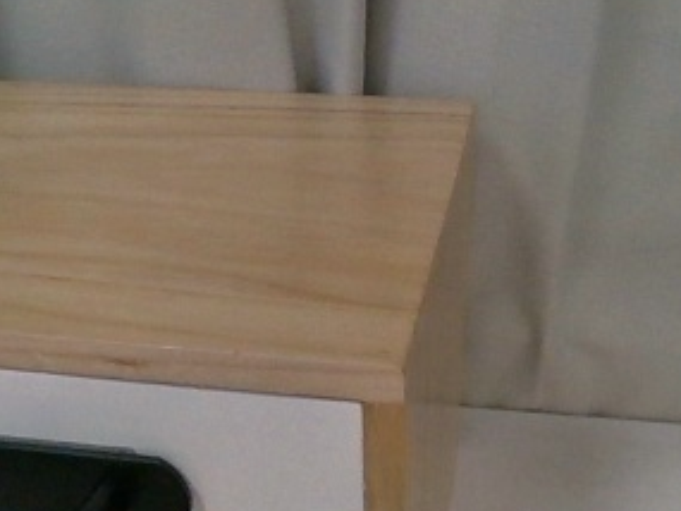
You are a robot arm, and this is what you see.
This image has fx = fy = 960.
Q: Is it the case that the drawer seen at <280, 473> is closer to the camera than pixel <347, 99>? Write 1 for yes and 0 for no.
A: 1
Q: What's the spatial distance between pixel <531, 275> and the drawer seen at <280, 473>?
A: Roughly 32cm
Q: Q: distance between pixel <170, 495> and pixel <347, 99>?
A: Roughly 28cm
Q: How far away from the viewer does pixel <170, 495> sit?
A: Roughly 28cm
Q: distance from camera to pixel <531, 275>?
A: Roughly 55cm
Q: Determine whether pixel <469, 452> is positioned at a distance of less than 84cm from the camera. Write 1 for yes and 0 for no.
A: 1
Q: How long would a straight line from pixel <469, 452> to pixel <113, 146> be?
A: Roughly 28cm
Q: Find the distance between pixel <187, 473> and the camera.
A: Roughly 28cm
